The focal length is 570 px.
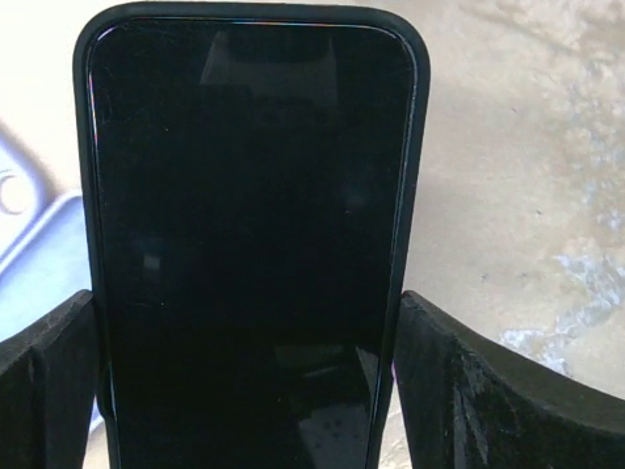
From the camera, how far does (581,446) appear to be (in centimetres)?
6.5

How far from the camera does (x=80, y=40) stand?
115 mm

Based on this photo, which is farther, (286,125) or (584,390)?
(286,125)

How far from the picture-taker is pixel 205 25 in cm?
11.6

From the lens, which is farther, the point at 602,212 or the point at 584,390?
the point at 602,212

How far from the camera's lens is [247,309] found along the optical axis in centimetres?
13.7

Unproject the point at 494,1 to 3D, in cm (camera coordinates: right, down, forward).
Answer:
(6.4, -8.3, 21.1)

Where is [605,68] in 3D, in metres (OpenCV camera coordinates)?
(0.104, -0.059, 0.216)

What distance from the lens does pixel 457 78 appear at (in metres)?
0.22

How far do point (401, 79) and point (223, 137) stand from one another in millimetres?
39

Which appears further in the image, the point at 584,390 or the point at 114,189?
the point at 114,189

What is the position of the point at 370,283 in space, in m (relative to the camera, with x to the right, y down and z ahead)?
(0.013, 0.012, 0.138)

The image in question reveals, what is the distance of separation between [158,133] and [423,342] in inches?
2.83

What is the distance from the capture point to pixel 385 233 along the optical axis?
13.4cm

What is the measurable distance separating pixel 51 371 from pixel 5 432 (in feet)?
0.06

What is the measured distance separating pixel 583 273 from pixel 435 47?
0.341ft

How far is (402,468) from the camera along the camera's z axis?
0.816 feet

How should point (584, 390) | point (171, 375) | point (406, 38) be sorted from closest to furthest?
1. point (584, 390)
2. point (406, 38)
3. point (171, 375)

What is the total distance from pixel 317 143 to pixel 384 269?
0.03m

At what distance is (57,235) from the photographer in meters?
0.22

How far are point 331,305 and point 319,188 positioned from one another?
0.096ft

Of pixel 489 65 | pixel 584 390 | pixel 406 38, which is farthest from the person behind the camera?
pixel 489 65

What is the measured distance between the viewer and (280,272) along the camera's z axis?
135 millimetres
